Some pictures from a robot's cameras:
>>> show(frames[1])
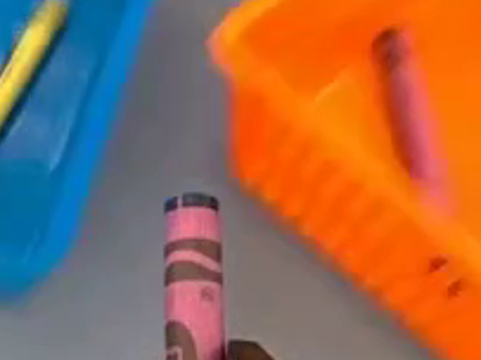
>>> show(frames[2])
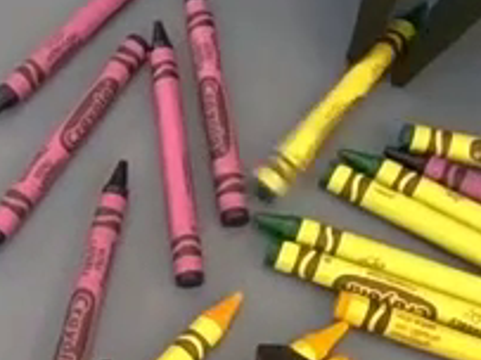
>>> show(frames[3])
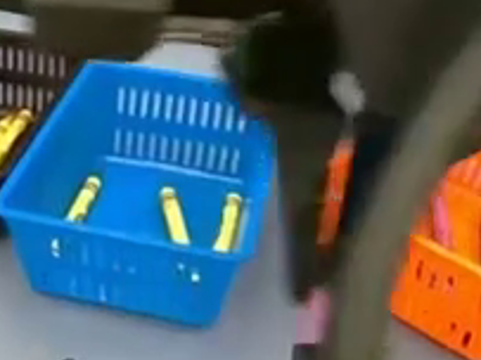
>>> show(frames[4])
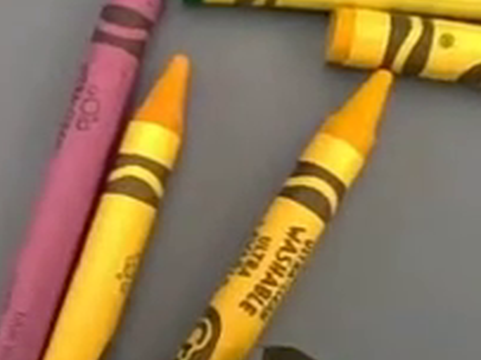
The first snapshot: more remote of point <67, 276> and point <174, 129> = point <174, 129>
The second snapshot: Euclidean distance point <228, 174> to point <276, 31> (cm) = 6.0
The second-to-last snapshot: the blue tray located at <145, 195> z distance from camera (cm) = 43.4
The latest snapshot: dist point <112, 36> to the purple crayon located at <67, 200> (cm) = 2.5
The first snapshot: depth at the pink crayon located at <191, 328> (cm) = 10.3
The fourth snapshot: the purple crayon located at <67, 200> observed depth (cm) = 10.9
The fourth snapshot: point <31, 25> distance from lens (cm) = 11.9
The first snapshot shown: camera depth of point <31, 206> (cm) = 20.6
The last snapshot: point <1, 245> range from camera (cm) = 11.2
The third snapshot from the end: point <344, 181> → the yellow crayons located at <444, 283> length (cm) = 4.0
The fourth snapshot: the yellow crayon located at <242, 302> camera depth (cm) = 10.8
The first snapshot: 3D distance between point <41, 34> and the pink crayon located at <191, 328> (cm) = 14.8
